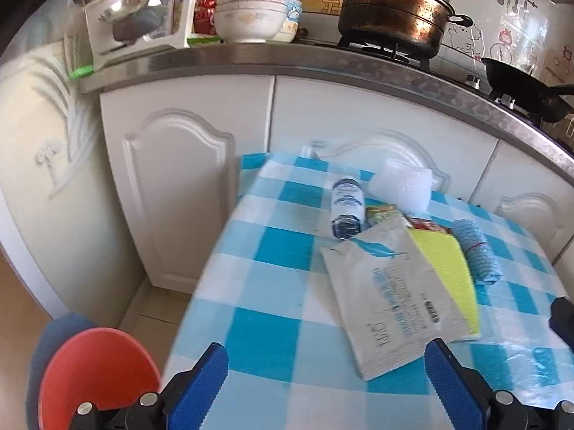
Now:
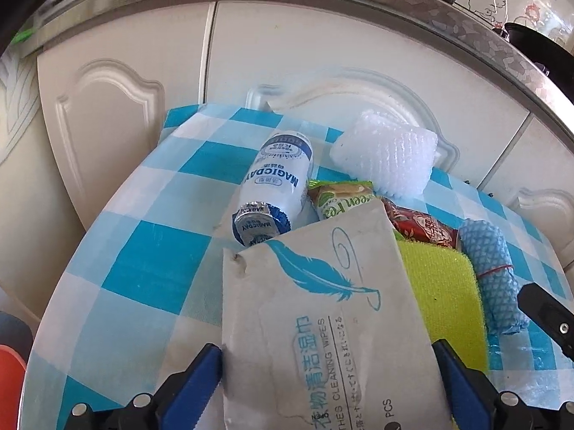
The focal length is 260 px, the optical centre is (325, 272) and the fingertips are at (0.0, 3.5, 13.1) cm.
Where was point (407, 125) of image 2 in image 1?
[413, 165]
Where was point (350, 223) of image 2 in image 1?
[388, 225]
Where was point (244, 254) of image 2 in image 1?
[336, 246]
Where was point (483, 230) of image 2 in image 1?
[465, 224]
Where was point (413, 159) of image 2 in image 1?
[419, 188]
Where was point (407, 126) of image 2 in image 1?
[413, 167]
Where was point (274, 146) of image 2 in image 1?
[344, 185]
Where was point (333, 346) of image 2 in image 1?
[393, 277]
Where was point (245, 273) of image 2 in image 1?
[342, 253]
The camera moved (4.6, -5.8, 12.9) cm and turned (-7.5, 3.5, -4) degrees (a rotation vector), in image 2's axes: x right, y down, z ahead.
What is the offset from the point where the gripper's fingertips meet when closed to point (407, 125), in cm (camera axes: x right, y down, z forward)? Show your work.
In image 1: (413, 165)
Lens distortion: too large to triangulate
Estimated depth ≈ 19.3 cm
Right of the camera ≈ 7.1 cm
Down from the camera ≈ -12.9 cm
From the fingertips = (right, down, depth) - fingertips = (7.1, -12.9, 19.3) - (0.0, 3.5, 13.1) = (7.1, -16.4, 6.2) cm
Would closing now pinch that exact spot? no
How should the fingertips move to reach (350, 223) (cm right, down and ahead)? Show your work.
In image 1: (388, 225)
Lens distortion: too large to triangulate
Estimated depth ≈ 12.3 cm
Right of the camera = (x - centre x) * depth / focal length = (350 - 325) * 12.3 / 260 = 1.2 cm
Down from the camera = (y - centre y) * depth / focal length = (223 - 272) * 12.3 / 260 = -2.3 cm
From the fingertips = (right, down, depth) - fingertips = (1.2, -2.3, 12.3) - (0.0, 3.5, 13.1) = (1.2, -5.8, -0.8) cm
Would closing now pinch that exact spot? no
